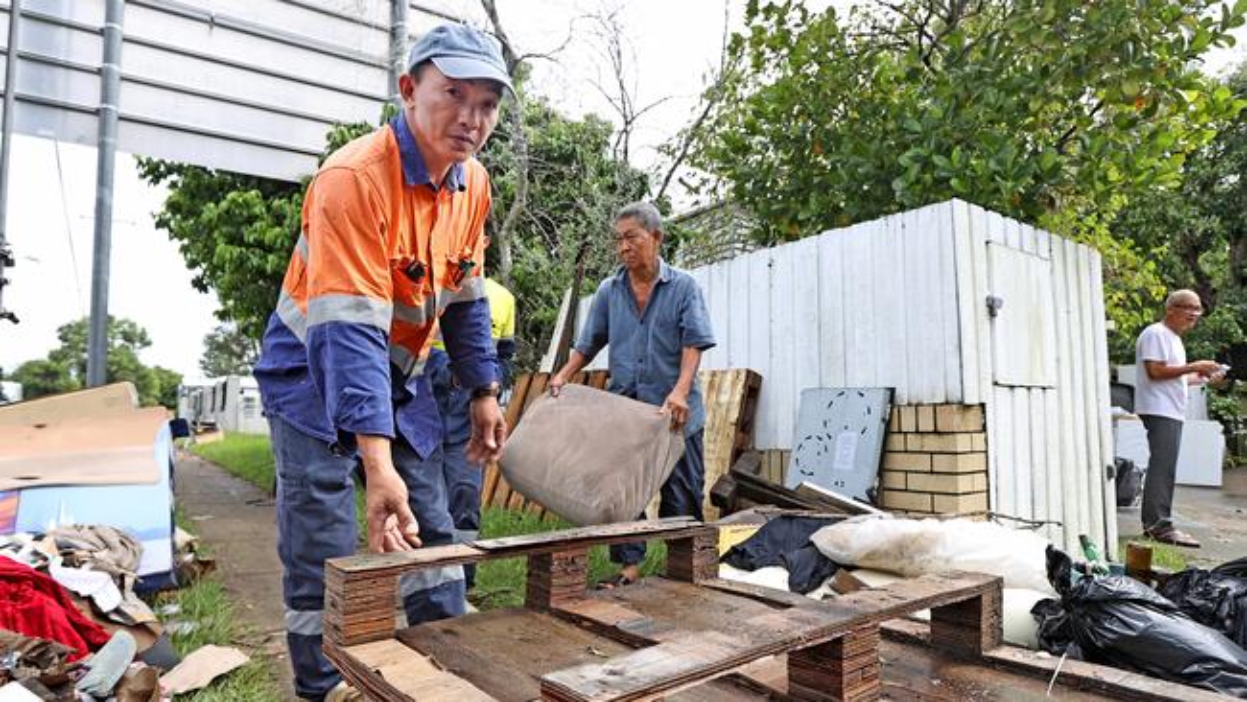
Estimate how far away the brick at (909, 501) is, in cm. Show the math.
Edge pixels: (879, 497), (932, 503)
Actual span ≈ 31.4 cm
Span in the image = √((932 − 879)² + (503 − 497)²) = 53 px
Focal length ≈ 730 px
Distance from the camera = focal length × actual span ÷ span in the image = 730 × 31.4 ÷ 53 = 432.5 cm
